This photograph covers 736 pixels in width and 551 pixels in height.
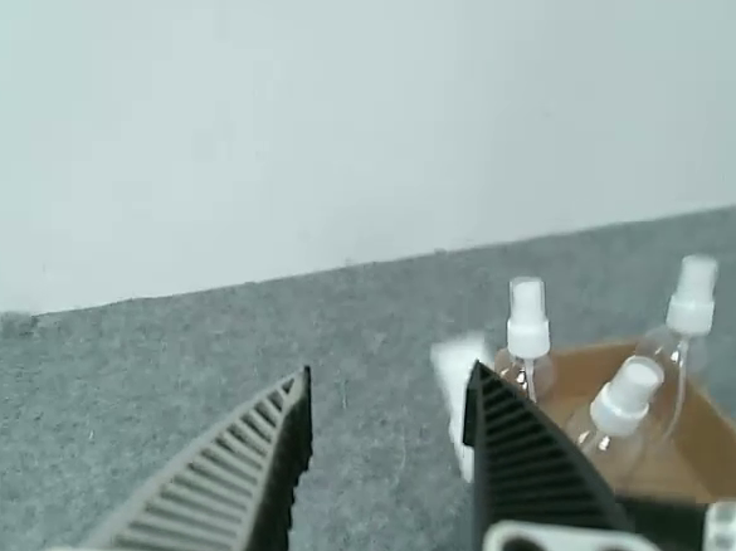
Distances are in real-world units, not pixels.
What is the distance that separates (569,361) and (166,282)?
36.0 cm

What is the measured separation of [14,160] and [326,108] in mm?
245

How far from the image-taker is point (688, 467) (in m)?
0.342

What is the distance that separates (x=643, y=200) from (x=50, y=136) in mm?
545

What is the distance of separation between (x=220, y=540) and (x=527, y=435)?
0.053 metres

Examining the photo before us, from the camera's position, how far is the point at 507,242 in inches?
20.76

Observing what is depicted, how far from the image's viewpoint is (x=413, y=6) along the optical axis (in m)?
0.434

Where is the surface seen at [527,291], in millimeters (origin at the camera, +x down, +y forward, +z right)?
(8, 297, 84)

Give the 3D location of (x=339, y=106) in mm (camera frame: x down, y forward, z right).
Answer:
(-138, 467, -24)

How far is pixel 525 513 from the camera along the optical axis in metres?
0.081

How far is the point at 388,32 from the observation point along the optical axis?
44.1 centimetres

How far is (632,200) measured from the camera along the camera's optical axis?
0.582 m

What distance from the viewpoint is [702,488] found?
13.01 inches

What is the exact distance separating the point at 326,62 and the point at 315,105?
34mm

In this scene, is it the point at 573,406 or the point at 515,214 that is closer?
the point at 573,406

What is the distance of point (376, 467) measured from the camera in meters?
0.349

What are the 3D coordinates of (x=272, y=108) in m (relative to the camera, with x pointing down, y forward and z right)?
(-0.133, 0.458, -0.076)

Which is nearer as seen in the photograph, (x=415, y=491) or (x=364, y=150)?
(x=415, y=491)

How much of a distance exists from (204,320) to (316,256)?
13.3 cm

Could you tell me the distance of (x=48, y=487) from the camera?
1.144 feet

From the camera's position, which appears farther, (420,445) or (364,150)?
(364,150)
